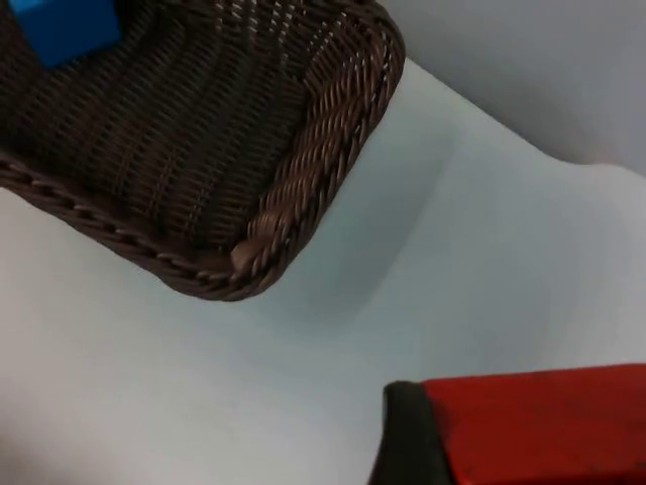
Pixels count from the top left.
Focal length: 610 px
What is the distance between the point at <483, 71> and the point at <417, 448>, measured point to point in m? Round it. 0.38 m
What's the distance to the point at <285, 337> from the camera position in m? Round it. 0.36 m
Camera distance of the point at <510, 178> in m? Round it. 0.41 m
Estimate the true distance between the point at <285, 337> and the point at <178, 199>. Measure in m. Round it. 0.10 m
I'm wondering how far the point at <272, 349> is from the point at <341, 420>. Measure in m. Round it. 0.06 m
